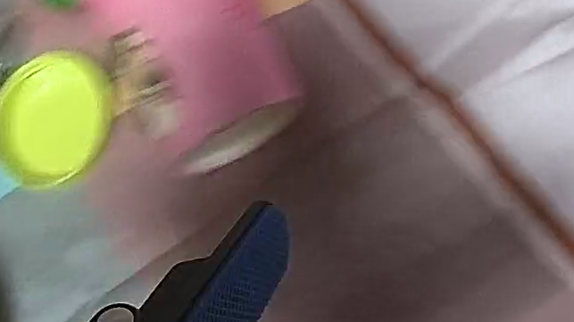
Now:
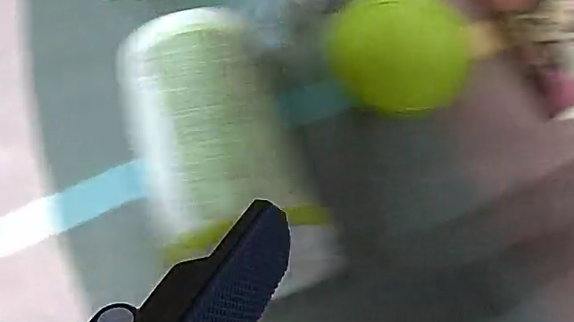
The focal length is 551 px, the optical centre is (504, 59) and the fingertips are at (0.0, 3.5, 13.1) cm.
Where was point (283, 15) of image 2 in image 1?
out of view
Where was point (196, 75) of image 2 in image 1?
out of view
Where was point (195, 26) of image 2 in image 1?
out of view
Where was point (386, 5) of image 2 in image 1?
[31, 76]
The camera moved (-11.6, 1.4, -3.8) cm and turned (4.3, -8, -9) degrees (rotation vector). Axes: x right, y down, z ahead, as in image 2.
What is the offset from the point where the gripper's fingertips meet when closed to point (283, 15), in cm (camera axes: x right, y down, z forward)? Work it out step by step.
Match in image 1: out of view, so can't triangulate
Depth by eye ≈ 19.3 cm
Right of the camera ≈ -8.2 cm
Down from the camera ≈ -1.6 cm
Offset = (right, down, depth) − fingertips = (-8.2, -1.6, 19.3) − (0.0, 3.5, 13.1) = (-8.2, -5.1, 6.2) cm
If I closed now, would that point be between the fingertips? no
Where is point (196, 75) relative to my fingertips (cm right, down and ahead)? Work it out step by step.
Match in image 1: out of view, so can't triangulate
Depth by eye ≈ 14.3 cm
Right of the camera ≈ -9.0 cm
Down from the camera ≈ 0.5 cm
Offset = (right, down, depth) − fingertips = (-9.0, 0.5, 14.3) − (0.0, 3.5, 13.1) = (-9.0, -3.0, 1.2) cm
If I closed now, would that point be between the fingertips? no
